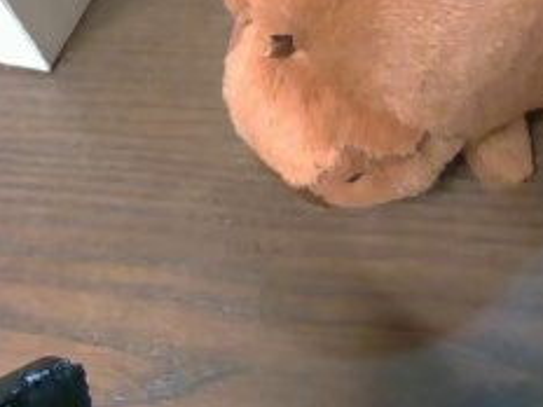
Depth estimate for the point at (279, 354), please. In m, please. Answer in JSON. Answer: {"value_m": 0.207}
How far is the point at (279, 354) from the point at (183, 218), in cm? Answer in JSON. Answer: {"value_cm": 5.1}
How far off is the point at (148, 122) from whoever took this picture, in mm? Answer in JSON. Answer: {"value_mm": 251}
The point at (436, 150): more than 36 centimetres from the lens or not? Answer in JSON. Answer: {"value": false}
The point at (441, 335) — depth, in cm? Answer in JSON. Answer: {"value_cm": 20.1}
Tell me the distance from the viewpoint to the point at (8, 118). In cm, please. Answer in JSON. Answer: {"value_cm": 26.1}
